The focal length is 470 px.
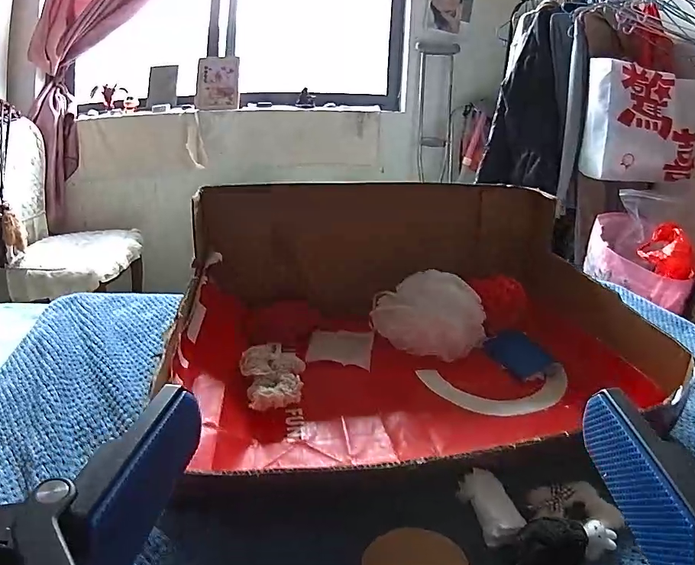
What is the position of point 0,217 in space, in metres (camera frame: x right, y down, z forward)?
(-1.221, -0.207, 1.315)

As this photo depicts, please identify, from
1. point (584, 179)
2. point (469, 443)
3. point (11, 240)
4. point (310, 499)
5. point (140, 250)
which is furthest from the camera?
point (140, 250)

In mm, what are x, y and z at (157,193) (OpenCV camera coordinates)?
(-814, -369, 1880)

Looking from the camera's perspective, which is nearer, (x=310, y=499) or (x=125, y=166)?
(x=310, y=499)

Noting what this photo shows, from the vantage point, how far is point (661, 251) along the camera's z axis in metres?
0.840

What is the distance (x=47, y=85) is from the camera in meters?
1.684

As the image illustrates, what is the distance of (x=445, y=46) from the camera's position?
1.785 metres

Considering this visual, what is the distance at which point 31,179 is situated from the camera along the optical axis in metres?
1.569

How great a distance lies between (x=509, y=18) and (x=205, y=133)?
4.638ft

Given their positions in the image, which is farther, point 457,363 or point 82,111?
point 82,111

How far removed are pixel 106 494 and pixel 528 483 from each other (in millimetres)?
263

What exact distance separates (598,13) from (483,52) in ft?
2.940

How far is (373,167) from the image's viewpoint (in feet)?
6.455

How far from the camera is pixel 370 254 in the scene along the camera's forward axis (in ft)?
1.541

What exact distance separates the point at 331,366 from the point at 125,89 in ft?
6.387

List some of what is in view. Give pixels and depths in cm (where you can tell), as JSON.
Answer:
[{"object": "white mesh puff", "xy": [432, 324]}, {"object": "white roll", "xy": [493, 508], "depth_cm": 22.9}, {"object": "cream scrunchie", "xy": [272, 378], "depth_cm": 34.3}, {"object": "white cloth", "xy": [341, 347], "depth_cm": 41.6}, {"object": "blue sponge", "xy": [520, 355], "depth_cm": 39.4}, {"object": "shallow cardboard box", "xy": [318, 462]}]

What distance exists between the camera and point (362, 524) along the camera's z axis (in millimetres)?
240

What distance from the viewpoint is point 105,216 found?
1.872 m
